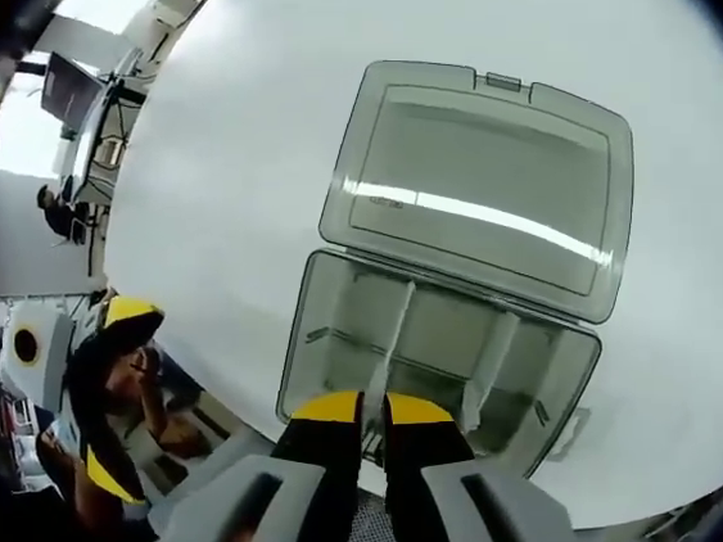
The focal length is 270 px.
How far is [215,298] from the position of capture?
0.24 metres

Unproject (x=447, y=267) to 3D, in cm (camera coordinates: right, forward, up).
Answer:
(4.3, 13.0, 0.2)

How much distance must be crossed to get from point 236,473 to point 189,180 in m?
0.32

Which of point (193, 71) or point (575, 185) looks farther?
point (193, 71)

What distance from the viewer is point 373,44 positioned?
0.593 ft

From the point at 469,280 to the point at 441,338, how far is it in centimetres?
5.6

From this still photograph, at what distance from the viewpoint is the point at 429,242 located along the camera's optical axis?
135 millimetres

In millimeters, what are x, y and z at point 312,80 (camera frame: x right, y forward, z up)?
(-46, 202, 176)

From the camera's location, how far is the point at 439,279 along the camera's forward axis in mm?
124

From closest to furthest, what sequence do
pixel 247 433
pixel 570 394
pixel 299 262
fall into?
pixel 570 394 → pixel 299 262 → pixel 247 433

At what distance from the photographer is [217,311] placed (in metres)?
0.24

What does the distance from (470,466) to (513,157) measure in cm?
13.8

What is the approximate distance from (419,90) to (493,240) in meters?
0.10

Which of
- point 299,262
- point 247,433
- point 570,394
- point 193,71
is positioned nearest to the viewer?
point 570,394

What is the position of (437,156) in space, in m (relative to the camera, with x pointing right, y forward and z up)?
(0.040, 0.132, 0.062)

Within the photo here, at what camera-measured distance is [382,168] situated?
0.466ft

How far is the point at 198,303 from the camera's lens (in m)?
0.25

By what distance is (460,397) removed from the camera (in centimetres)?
15.7

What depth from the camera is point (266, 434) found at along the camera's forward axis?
220 millimetres

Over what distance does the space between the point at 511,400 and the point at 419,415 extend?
10.2cm

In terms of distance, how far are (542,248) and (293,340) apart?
0.14 metres

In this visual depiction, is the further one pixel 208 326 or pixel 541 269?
pixel 208 326
